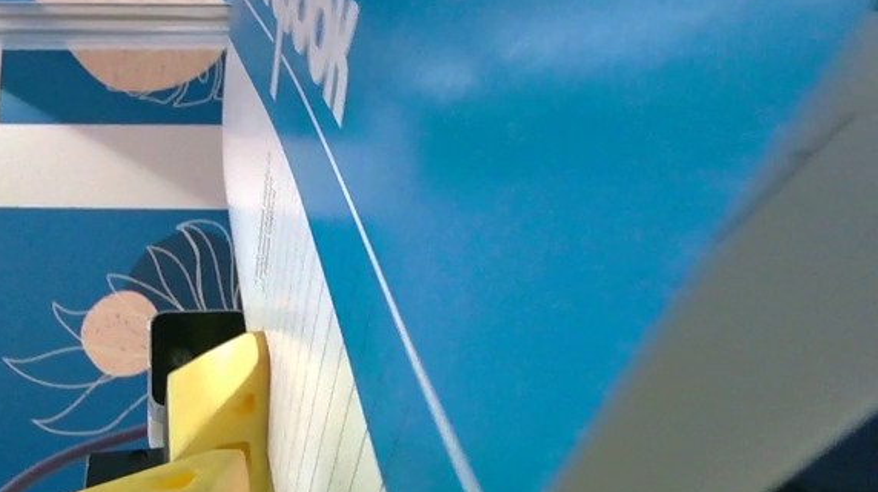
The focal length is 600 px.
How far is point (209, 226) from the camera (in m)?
0.731
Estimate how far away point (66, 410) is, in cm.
68.6
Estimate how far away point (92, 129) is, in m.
0.743
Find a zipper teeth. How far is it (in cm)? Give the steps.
Location: (29, 26)
Edges: (62, 3), (62, 48)
Size in pixels = 48 − 3 = 45 px
Physical size ≈ 5.1 cm
Distance from the camera = focal length × physical size ÷ size in pixels = 600 × 5.1 ÷ 45 = 68.0 cm
